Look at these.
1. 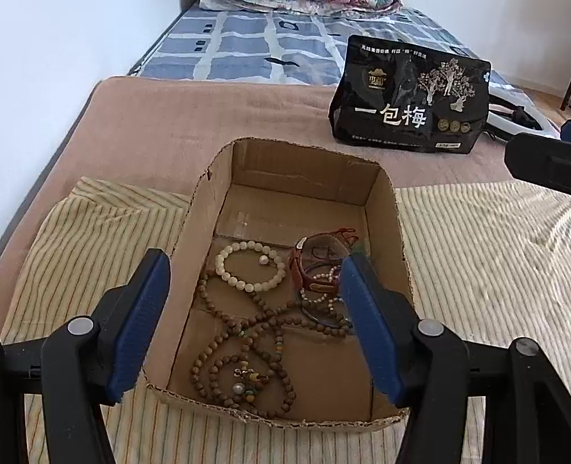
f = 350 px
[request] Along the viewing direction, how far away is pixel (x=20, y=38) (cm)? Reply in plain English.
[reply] The image puts pixel (x=20, y=38) at a depth of 26.8 cm.
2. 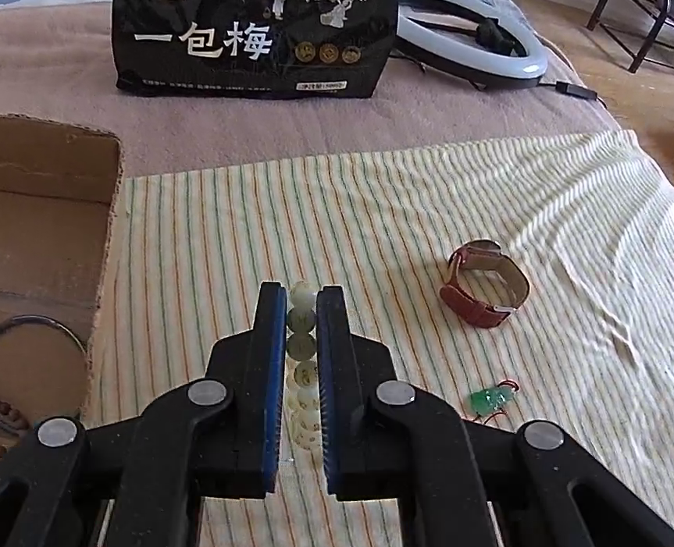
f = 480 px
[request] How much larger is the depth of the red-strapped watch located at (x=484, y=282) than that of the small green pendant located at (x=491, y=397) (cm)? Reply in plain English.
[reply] The additional distance from the camera to the red-strapped watch located at (x=484, y=282), beyond the small green pendant located at (x=491, y=397), is 5.1 cm.
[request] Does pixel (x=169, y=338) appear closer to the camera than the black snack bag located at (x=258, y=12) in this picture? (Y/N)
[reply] Y
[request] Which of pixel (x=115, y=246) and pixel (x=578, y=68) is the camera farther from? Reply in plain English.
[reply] As for pixel (x=115, y=246) and pixel (x=578, y=68), the farther away is pixel (x=578, y=68).
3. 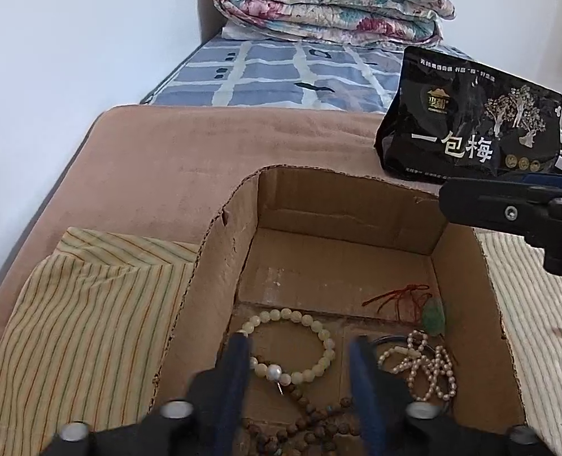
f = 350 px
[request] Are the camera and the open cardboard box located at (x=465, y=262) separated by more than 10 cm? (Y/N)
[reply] Y
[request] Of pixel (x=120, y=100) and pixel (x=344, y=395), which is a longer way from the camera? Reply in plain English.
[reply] Of pixel (x=120, y=100) and pixel (x=344, y=395), the one farther from the camera is pixel (x=120, y=100).
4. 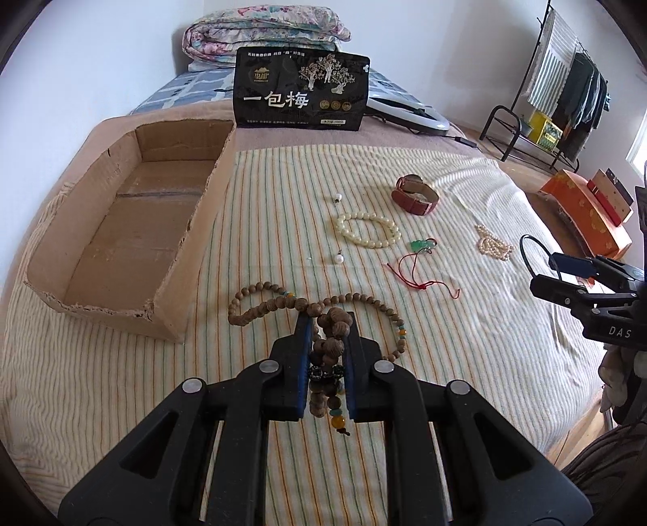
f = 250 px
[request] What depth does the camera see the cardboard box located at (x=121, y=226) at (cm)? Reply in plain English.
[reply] Along the camera's viewing axis, the cardboard box located at (x=121, y=226) is 20.6 cm out.
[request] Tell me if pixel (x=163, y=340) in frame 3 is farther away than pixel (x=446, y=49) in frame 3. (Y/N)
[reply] N
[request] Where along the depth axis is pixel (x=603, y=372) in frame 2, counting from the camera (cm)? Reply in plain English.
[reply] From where the picture was taken, pixel (x=603, y=372) in frame 2 is about 30.9 cm away.
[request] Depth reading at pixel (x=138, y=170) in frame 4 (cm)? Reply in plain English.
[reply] From the lens, pixel (x=138, y=170) in frame 4 is about 26.2 cm away.
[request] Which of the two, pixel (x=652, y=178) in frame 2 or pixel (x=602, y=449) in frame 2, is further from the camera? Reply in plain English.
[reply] Between pixel (x=652, y=178) in frame 2 and pixel (x=602, y=449) in frame 2, the one lying at greater depth is pixel (x=652, y=178) in frame 2.
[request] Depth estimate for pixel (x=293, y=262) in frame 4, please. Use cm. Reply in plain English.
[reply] The camera sees pixel (x=293, y=262) in frame 4 at a depth of 22.1 cm.
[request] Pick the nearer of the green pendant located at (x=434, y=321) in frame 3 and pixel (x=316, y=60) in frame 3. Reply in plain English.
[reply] Looking at the green pendant located at (x=434, y=321) in frame 3 and pixel (x=316, y=60) in frame 3, the camera sits closer to the green pendant located at (x=434, y=321) in frame 3.
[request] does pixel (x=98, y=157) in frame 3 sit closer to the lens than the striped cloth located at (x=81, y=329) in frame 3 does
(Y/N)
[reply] N
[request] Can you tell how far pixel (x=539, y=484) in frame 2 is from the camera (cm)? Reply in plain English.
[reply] The depth at pixel (x=539, y=484) in frame 2 is 6.4 cm.
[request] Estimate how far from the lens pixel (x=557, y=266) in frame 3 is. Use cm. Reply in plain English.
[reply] Seen from the camera, pixel (x=557, y=266) in frame 3 lies at a depth of 7.7 cm.
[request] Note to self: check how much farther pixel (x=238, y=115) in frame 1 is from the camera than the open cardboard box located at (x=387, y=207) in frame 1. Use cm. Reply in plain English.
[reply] The depth gap between the open cardboard box located at (x=387, y=207) in frame 1 and the farther pixel (x=238, y=115) in frame 1 is 17.3 cm.
